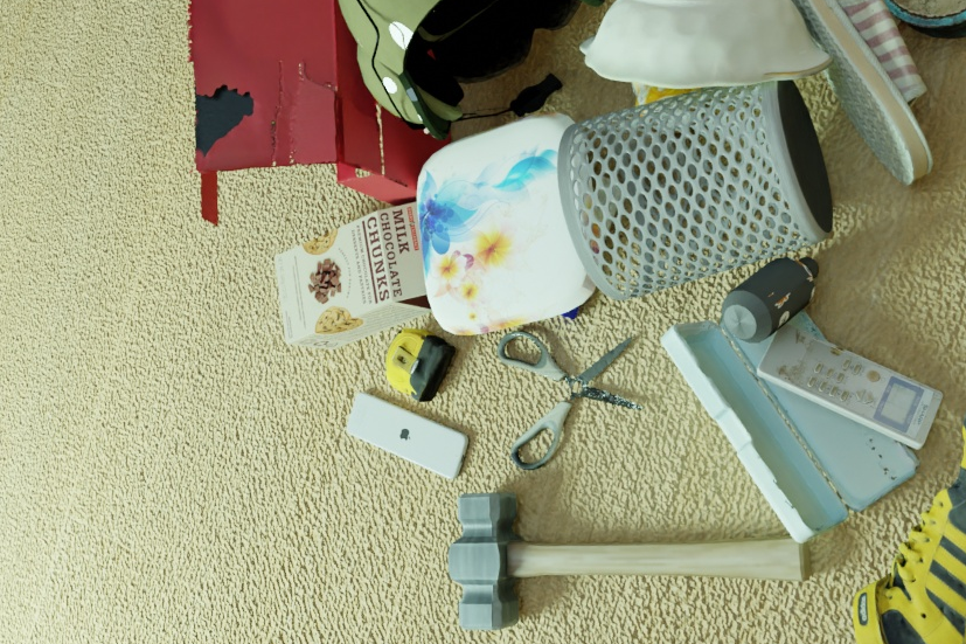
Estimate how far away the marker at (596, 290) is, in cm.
99.4
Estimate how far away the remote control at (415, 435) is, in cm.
106.6
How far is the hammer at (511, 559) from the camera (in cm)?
91.5
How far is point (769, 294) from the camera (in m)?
0.83
